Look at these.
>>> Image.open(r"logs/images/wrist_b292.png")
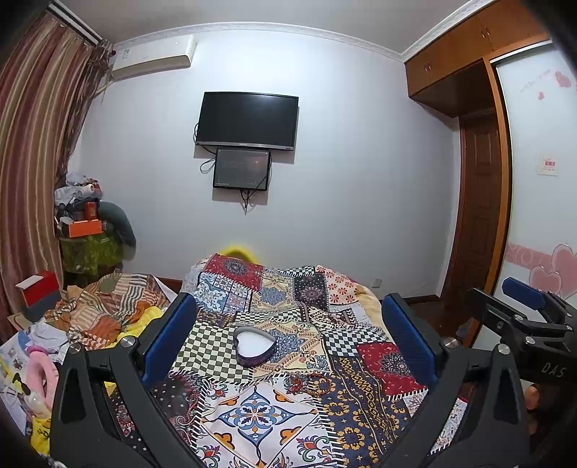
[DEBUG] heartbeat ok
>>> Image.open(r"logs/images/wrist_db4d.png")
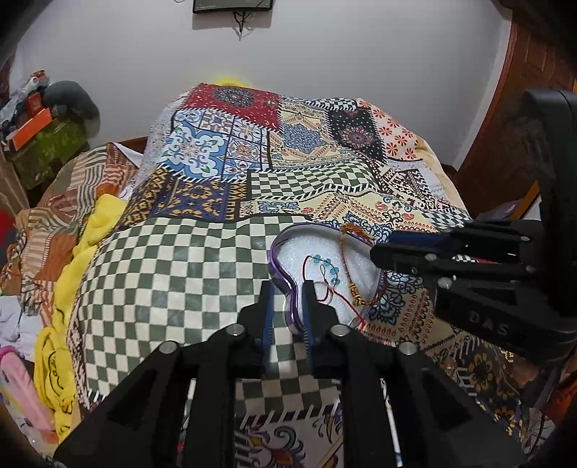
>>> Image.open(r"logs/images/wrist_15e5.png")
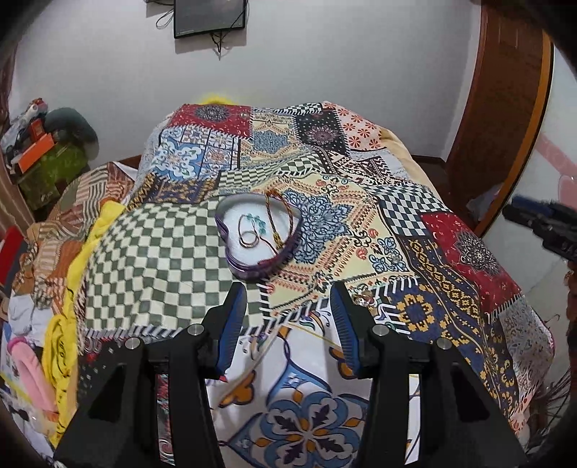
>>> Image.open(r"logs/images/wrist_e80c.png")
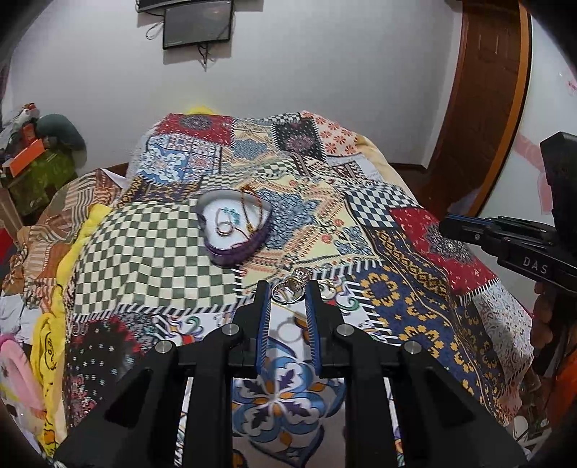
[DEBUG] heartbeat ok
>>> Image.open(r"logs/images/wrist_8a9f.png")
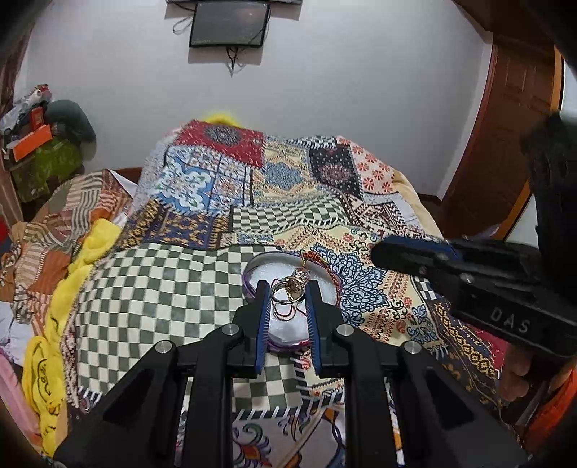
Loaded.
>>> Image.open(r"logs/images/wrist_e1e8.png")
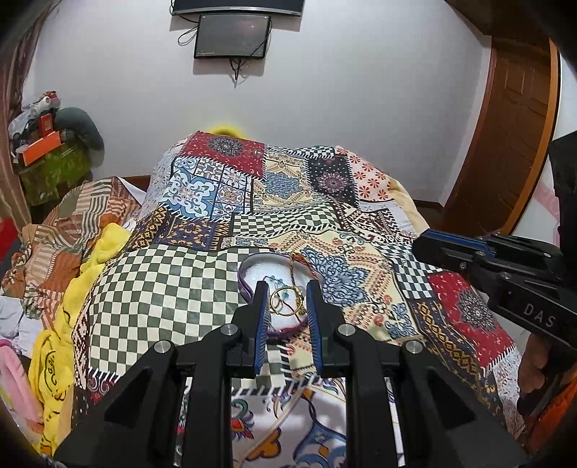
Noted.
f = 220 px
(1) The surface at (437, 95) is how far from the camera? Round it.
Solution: 1.2 m
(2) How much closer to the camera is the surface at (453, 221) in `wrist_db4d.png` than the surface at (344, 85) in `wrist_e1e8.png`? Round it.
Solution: 0.9 m
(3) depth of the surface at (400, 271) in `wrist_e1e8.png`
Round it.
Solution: 0.3 m
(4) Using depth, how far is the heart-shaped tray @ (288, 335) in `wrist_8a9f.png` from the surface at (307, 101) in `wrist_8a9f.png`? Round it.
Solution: 1.3 m
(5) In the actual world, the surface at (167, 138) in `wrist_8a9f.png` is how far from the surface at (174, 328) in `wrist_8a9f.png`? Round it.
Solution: 0.5 m
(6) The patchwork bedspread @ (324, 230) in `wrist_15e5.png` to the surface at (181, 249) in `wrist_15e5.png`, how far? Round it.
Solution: 0.2 m
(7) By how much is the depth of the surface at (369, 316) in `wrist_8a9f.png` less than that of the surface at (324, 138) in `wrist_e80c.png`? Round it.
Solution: 0.5 m
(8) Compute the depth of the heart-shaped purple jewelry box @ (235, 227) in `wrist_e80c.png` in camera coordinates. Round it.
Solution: 0.3 m
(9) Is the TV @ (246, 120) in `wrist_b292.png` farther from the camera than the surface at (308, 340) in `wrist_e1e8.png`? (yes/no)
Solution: yes
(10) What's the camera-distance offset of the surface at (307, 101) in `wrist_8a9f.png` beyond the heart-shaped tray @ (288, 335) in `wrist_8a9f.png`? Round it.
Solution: 1.0 m
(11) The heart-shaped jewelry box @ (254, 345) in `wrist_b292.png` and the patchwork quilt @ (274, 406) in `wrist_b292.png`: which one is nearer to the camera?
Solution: the patchwork quilt
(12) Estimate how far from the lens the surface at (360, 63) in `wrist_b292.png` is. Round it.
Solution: 1.5 m
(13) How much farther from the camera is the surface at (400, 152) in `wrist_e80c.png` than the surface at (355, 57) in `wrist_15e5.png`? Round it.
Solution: 0.8 m
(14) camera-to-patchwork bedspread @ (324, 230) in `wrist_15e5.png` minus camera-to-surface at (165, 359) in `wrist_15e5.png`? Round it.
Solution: 0.2 m
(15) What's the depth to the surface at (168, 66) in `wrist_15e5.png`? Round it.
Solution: 0.9 m
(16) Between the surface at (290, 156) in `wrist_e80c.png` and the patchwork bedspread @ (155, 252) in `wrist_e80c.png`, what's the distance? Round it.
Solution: 0.4 m
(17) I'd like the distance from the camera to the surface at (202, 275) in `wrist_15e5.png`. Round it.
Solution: 0.2 m
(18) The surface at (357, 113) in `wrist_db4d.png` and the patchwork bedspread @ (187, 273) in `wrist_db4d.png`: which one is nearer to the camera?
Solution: the patchwork bedspread @ (187, 273) in `wrist_db4d.png`
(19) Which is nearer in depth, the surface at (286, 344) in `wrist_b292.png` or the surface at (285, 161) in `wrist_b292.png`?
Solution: the surface at (286, 344) in `wrist_b292.png`
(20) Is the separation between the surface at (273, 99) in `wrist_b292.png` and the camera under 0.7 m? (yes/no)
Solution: no
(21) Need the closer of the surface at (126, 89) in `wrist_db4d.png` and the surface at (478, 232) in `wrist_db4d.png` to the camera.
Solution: the surface at (478, 232) in `wrist_db4d.png`
